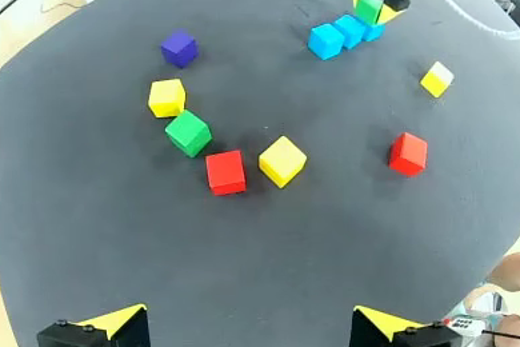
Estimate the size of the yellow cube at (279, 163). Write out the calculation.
Actual size: about 3.6 cm
Opposite edges: (267, 175), (296, 147)
Size in the image = sqrt((296 - 267)^2 + (175 - 147)^2) = 40 px
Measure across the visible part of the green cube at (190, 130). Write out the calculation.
Actual size: about 3.2 cm
Opposite edges: (177, 145), (201, 120)
Size in the image = sqrt((201 - 177)^2 + (145 - 120)^2) = 35 px
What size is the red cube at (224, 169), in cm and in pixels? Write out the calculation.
Actual size: about 3.4 cm
Opposite edges: (222, 154), (229, 192)
Size in the image = sqrt((229 - 222)^2 + (192 - 154)^2) = 39 px
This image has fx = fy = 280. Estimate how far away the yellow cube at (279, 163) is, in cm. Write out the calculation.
Distance = focal length * actual size / size in the image = 280 * 3.6 / 40 = 25.2 cm
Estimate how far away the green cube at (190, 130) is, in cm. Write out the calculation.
Distance = focal length * actual size / size in the image = 280 * 3.2 / 35 = 25.6 cm
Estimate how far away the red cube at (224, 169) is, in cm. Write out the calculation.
Distance = focal length * actual size / size in the image = 280 * 3.4 / 39 = 24.4 cm
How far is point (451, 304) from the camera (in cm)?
23.3
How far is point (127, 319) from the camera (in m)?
0.09
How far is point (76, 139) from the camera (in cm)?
28.8
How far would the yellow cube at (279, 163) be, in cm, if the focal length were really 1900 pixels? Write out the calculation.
Distance = focal length * actual size / size in the image = 1900 * 3.6 / 40 = 171.0 cm
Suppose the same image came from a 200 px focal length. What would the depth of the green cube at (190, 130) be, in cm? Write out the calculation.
Distance = focal length * actual size / size in the image = 200 * 3.2 / 35 = 18.3 cm
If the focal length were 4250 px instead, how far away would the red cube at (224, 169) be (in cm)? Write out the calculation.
Distance = focal length * actual size / size in the image = 4250 * 3.4 / 39 = 370.5 cm
